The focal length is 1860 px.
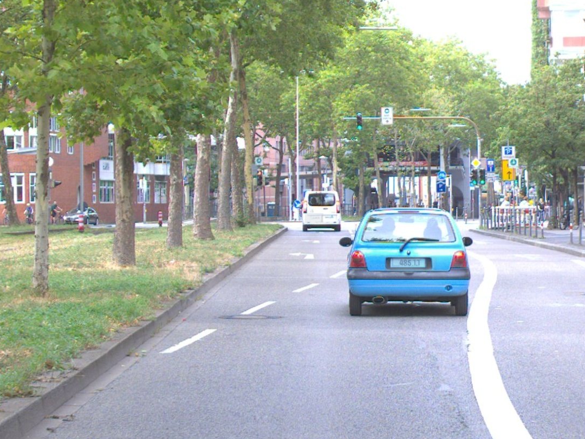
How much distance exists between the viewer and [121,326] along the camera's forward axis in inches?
723

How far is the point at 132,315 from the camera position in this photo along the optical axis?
1980 centimetres

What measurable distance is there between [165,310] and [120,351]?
541cm

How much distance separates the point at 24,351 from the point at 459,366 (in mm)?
3976

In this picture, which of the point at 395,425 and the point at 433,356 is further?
the point at 433,356

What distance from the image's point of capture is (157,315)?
816 inches

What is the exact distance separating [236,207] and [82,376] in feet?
172

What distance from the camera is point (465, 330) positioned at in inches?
825

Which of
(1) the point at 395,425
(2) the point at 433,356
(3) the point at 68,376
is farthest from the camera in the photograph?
(2) the point at 433,356

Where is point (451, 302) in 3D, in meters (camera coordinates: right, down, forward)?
(2.04, 1.05, 23.76)

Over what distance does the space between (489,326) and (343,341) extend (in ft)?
8.68

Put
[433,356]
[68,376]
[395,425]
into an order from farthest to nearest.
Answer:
[433,356], [68,376], [395,425]

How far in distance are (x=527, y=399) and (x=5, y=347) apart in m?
4.50

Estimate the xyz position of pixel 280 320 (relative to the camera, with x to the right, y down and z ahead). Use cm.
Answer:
(-14, 124, 2292)

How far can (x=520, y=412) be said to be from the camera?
43.2 feet

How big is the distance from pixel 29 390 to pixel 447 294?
11045mm

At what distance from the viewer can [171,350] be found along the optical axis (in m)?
18.5

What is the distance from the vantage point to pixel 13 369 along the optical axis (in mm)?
13862

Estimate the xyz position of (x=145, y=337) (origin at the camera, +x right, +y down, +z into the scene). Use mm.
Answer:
(-1440, 1159, 18329)

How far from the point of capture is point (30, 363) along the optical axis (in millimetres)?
14590

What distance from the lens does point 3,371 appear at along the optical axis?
13644 millimetres

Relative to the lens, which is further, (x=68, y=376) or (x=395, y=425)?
(x=68, y=376)
